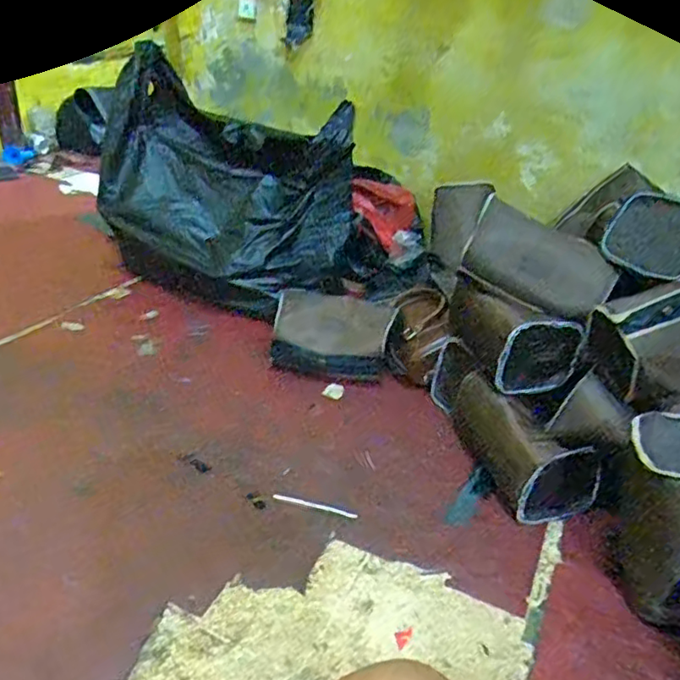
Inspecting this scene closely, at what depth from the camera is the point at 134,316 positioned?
4.340ft

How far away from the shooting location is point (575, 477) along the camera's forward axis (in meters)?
0.93

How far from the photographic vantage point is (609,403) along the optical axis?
90.7 centimetres

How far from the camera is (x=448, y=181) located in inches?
62.22

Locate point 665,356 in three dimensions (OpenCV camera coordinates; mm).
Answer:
(412, 21, 776)

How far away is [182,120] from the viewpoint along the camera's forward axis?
138.9 cm

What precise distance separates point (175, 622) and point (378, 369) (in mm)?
577

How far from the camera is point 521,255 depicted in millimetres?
994

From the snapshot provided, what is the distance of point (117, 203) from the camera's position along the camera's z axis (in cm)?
143.9

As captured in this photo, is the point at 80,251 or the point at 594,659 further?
the point at 80,251

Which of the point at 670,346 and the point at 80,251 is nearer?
the point at 670,346

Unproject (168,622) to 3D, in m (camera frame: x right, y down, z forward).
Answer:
(-0.197, 0.324, 0.705)

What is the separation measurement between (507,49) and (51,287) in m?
1.15

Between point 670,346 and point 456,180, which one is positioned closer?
point 670,346

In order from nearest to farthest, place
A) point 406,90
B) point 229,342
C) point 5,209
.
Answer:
point 229,342 < point 406,90 < point 5,209

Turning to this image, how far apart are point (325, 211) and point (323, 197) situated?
0.03 meters

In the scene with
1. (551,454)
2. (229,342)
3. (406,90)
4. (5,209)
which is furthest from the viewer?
(5,209)

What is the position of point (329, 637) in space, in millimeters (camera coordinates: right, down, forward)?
(-12, 343, 709)

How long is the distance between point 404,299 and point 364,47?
0.75 m

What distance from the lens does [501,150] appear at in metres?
1.45

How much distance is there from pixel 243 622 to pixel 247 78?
145.6cm

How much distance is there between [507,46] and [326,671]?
4.102 ft

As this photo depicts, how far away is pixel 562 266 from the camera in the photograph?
36.25 inches
